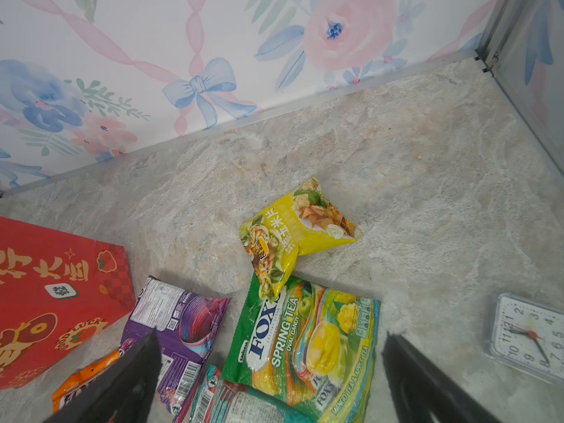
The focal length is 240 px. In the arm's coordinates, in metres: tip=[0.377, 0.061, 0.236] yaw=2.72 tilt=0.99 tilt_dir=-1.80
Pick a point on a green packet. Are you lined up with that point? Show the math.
Green packet: pixel (301, 354)
Going straight down, the gripper lands at: (320, 347)
Offset right in the image ≈ -0.021 m
Offset up in the image ≈ -0.006 m
Image right, in the arm's axes = (cos(yaw), sin(yaw)) = (cos(2.72), sin(2.72)) = (-0.912, 0.409)
Image up, in the arm's axes = (-sin(yaw), cos(yaw)) = (-0.409, -0.912)
Move = offset right × image right + offset up × image up = -0.021 × (-0.912, 0.409) + (-0.006) × (-0.409, -0.912) = (0.022, -0.003) m
Target = tip + move = (0.377, 0.061) + (0.022, -0.003) = (0.399, 0.058) m
Length of the move = √(0.022² + (-0.003)²) = 0.022 m
Lined up (within 0.02 m)? 0.022 ≥ 0.02, so no
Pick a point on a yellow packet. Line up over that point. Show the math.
Yellow packet: pixel (301, 225)
Going straight down, the gripper lands at: (320, 347)
Offset right in the image ≈ -0.010 m
Offset up in the image ≈ 0.130 m
Image right, in the arm's axes = (cos(yaw), sin(yaw)) = (cos(2.72), sin(2.72)) = (-0.912, 0.409)
Image up, in the arm's axes = (-sin(yaw), cos(yaw)) = (-0.409, -0.912)
Move = offset right × image right + offset up × image up = -0.010 × (-0.912, 0.409) + 0.130 × (-0.409, -0.912) = (-0.044, -0.123) m
Target = tip + move = (0.377, 0.061) + (-0.044, -0.123) = (0.333, -0.062) m
Length of the move = √((-0.044)² + (-0.123)²) = 0.131 m
Lined up to begin with (within 0.02 m)? 0.131 ≥ 0.02, so no
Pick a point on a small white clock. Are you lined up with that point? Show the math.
Small white clock: pixel (536, 338)
Going straight down, the gripper lands at: (320, 347)
Offset right in the image ≈ 0.195 m
Offset up in the image ≈ 0.007 m
Image right, in the arm's axes = (cos(yaw), sin(yaw)) = (cos(2.72), sin(2.72)) = (-0.912, 0.409)
Image up, in the arm's axes = (-sin(yaw), cos(yaw)) = (-0.409, -0.912)
Move = offset right × image right + offset up × image up = 0.195 × (-0.912, 0.409) + 0.007 × (-0.409, -0.912) = (-0.181, 0.073) m
Target = tip + move = (0.377, 0.061) + (-0.181, 0.073) = (0.196, 0.134) m
Length of the move = √((-0.181)² + 0.073²) = 0.195 m
Lined up (within 0.02 m)? 0.195 ≥ 0.02, so no
